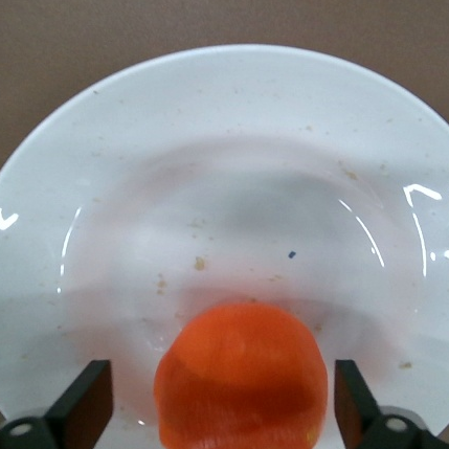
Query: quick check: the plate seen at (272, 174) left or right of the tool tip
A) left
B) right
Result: B)
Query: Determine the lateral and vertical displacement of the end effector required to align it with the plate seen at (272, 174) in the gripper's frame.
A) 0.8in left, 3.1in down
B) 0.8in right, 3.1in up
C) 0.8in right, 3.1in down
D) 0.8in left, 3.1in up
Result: B)
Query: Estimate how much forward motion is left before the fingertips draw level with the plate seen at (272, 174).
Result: 0.8in
